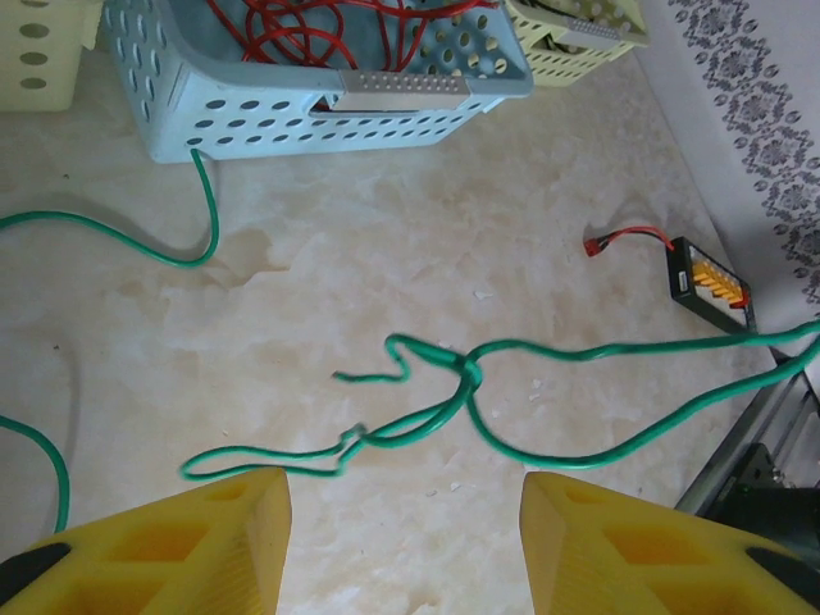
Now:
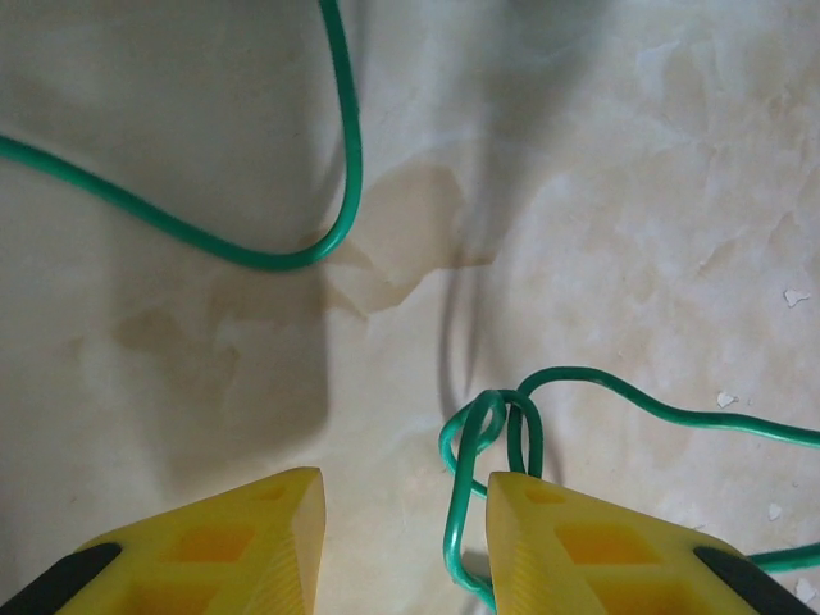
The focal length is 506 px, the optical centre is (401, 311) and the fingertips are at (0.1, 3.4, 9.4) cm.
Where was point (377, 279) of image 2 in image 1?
[231, 274]
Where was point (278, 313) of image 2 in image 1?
[186, 285]
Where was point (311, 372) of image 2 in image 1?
[203, 310]
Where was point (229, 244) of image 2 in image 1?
[164, 256]
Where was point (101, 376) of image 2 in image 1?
[113, 306]
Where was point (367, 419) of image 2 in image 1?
[230, 334]
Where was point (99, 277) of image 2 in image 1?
[111, 267]
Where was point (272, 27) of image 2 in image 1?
[179, 178]
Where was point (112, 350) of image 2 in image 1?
[116, 296]
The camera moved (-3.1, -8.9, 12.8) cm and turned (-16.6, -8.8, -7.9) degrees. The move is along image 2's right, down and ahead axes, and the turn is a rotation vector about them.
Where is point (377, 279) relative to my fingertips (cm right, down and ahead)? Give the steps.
In image 1: (231, 274)
Lens distortion: small
Without the rotation = (231, 274) rotated by (16.6, 8.8, 7.9) degrees = (322, 105)
Parallax in y = 105 - 279 = -174 px
Pixels from centre = 105 - 311 = -206 px
Depth = (focal length * move down - pixels from centre * move ahead) / parallax = (506 * (-8.9) - (-206) * 12.8) / (-174) = (-4503.4 - (-2636.8)) / (-174) = -1866.6 / (-174) = 10.7 cm
Right of the camera = (x - centre x) * depth / focal length = (377 - 401) * 10.7 / 506 = -0.5 cm
Down from the camera = (y - centre y) * depth / focal length = (279 - 311) * 10.7 / 506 = -0.7 cm
From the fingertips = (right, down, depth) - fingertips = (-0.5, -0.7, 10.7) - (0.1, 3.4, 9.4) = (-0.6, -4.1, 1.3) cm
Is that point where the fingertips would close? no
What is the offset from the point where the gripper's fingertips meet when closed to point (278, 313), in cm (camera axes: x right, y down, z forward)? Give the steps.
In image 1: (186, 285)
Lens distortion: small
Without the rotation = (186, 285) rotated by (16.6, 8.8, 7.9) degrees = (278, 112)
Parallax in y = 112 - 313 = -201 px
Pixels from centre = 112 - 311 = -199 px
Depth = (focal length * move down - pixels from centre * move ahead) / parallax = (506 * (-8.9) - (-199) * 12.8) / (-201) = (-4503.4 - (-2547.2)) / (-201) = -1956.2 / (-201) = 9.7 cm
Right of the camera = (x - centre x) * depth / focal length = (278 - 401) * 9.7 / 506 = -2.4 cm
Down from the camera = (y - centre y) * depth / focal length = (313 - 311) * 9.7 / 506 = 0.0 cm
From the fingertips = (right, down, depth) - fingertips = (-2.4, 0.0, 9.7) - (0.1, 3.4, 9.4) = (-2.5, -3.4, 0.3) cm
Is that point where the fingertips would close? no
